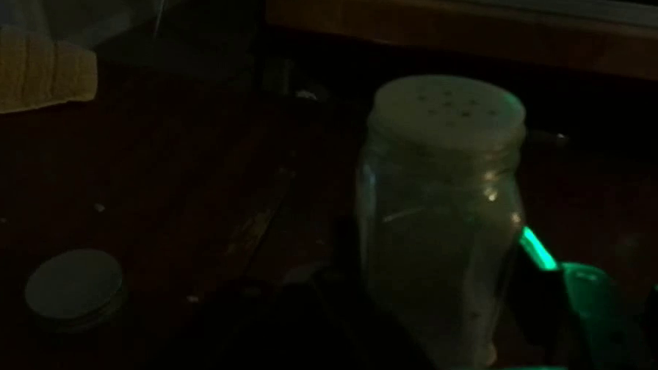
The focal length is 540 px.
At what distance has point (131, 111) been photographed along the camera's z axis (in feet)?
1.270

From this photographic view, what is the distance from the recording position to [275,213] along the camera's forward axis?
0.313 m

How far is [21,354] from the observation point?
0.764ft

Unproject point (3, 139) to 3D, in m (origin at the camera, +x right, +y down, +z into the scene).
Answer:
(-0.213, -0.030, 0.351)

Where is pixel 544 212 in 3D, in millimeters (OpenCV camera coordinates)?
(131, 17, 328)

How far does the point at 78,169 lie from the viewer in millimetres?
333

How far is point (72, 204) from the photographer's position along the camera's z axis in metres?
0.308

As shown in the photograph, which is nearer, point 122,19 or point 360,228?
point 360,228

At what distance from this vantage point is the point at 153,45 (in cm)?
216.7

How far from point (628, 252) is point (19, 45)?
1.486ft

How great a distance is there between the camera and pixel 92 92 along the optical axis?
397mm

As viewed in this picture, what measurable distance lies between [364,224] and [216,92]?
11.68 inches

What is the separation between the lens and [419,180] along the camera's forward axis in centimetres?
13.3

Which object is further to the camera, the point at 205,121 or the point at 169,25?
the point at 169,25

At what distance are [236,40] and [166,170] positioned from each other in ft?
6.660

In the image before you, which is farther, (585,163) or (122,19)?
(122,19)

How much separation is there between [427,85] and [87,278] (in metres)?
0.190
